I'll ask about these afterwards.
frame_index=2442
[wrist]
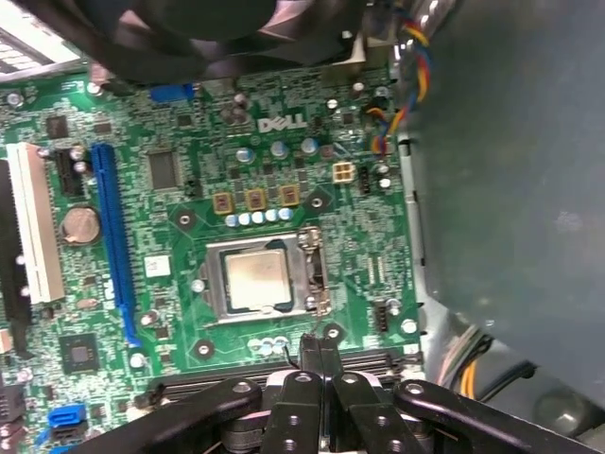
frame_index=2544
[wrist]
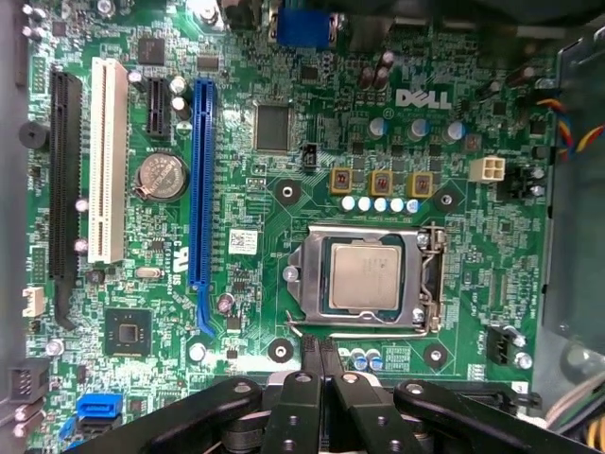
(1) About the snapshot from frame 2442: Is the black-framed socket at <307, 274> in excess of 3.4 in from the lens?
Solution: yep
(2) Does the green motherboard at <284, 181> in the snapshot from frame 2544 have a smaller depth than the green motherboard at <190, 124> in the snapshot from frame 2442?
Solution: yep
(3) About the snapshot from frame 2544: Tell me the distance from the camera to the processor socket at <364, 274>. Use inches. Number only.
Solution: 7
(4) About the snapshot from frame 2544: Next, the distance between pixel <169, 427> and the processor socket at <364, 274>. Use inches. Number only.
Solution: 4
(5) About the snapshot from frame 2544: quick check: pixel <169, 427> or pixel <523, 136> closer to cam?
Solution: pixel <169, 427>
